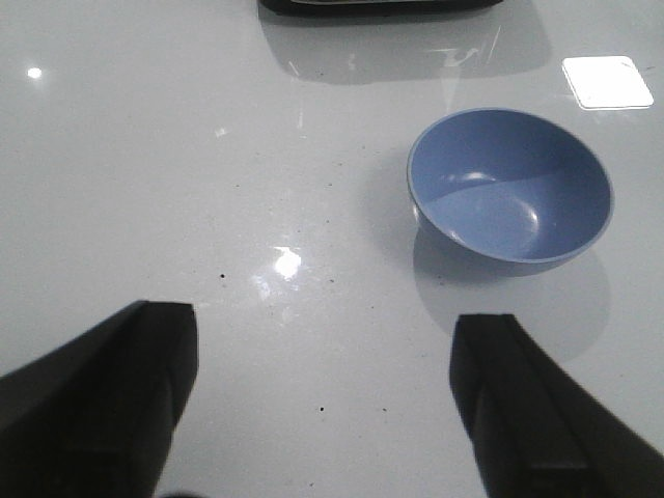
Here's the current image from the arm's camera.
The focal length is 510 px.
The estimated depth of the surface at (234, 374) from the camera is 32 cm.
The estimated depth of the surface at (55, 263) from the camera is 37 cm.
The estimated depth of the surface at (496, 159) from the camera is 40 cm.
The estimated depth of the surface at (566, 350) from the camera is 33 cm.
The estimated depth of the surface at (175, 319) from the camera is 11 cm.
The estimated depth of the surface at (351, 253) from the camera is 37 cm.
